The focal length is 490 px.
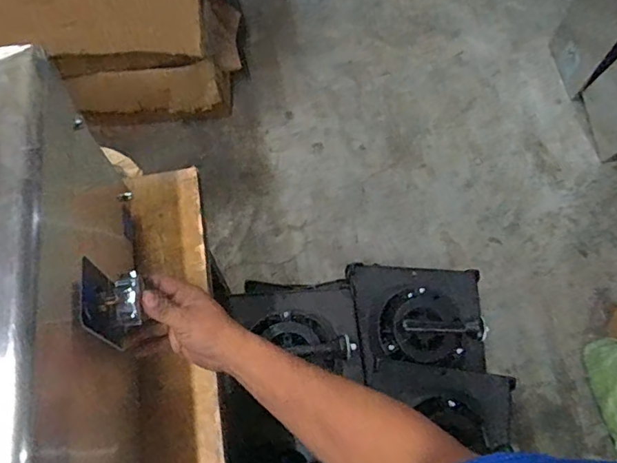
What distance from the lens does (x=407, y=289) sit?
1.078 meters

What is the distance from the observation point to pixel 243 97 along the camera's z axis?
5.679 ft

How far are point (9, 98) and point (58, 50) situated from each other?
1024mm

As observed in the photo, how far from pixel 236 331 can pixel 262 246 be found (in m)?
1.003

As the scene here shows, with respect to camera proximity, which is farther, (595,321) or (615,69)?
(615,69)

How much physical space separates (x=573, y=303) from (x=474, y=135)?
24.98 inches

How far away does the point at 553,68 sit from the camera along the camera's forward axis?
181.4cm

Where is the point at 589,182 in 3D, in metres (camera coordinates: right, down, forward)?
(0.963, -0.166, 1.665)

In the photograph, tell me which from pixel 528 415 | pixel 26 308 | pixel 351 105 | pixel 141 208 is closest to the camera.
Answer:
pixel 26 308

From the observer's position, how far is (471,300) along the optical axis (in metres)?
1.074

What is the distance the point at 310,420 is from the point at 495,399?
0.648 m

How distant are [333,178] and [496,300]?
0.634 metres

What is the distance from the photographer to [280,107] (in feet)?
5.666

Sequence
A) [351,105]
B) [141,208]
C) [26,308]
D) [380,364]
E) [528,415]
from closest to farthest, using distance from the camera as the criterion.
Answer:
[26,308] → [141,208] → [380,364] → [528,415] → [351,105]

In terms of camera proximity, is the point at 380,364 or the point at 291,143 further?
the point at 291,143

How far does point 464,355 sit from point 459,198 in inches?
27.58

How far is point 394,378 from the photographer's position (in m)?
0.996

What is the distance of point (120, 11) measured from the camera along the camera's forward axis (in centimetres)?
124.7

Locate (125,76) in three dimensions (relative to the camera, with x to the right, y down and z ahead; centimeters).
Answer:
(-55.6, -47.1, 148.2)

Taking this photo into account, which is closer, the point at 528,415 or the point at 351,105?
the point at 528,415

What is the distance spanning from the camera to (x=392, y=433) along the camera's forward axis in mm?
444

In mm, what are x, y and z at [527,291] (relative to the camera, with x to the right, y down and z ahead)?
(660, 180, 1469)

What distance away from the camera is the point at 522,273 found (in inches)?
58.60
